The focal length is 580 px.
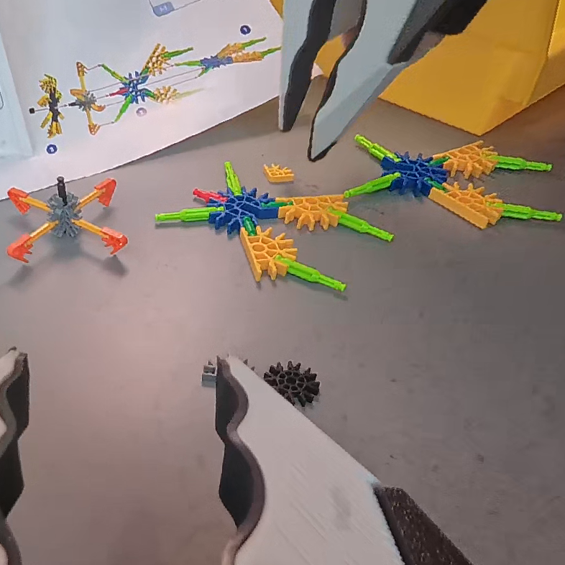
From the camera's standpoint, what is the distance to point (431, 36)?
12.59 inches

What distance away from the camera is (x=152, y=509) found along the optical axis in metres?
0.191

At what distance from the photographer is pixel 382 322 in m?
0.288

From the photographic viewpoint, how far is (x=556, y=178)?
40.6cm

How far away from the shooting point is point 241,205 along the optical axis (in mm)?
339

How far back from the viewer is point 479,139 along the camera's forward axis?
17.16 inches

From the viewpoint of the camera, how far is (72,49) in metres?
0.383
